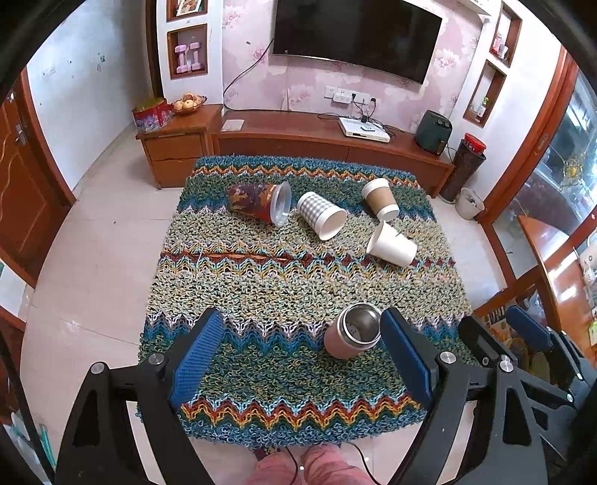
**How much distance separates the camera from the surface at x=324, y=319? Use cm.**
37 centimetres

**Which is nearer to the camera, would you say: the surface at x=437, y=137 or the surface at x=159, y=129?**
the surface at x=159, y=129

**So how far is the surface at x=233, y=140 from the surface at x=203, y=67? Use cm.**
60 centimetres

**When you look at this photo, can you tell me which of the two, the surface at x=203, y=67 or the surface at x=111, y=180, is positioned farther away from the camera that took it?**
the surface at x=111, y=180

